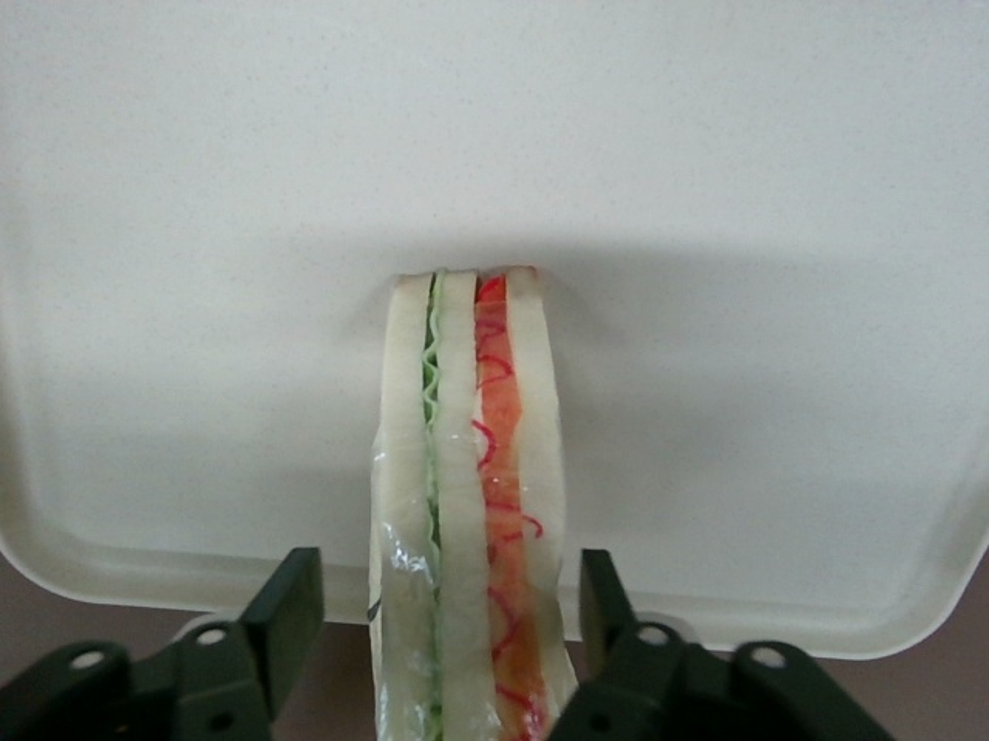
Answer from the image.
How far sideways must you move the gripper to be aligned with the cream-beige tray at column 696, row 186, in cm? Round it. Return JSON. Positive means right.
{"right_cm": 8}

How deep is the cream-beige tray at column 696, row 186 relative to the fingertips, in the gripper's pointing direction, in cm? Round it. Return JSON.
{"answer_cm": 5}

how should the end effector move to reach the sandwich at column 473, row 462, relative to itself
Answer in cm. Round it. Return JSON. Count right and down and forward as positive.
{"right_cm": 1, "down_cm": -3, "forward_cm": 1}

What's the vertical misalignment between the gripper heading and the cream-beige tray at column 696, row 186, seen in the wrist cam, in cm? Round it. Return JSON. Use signs: + is down.
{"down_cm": -11}

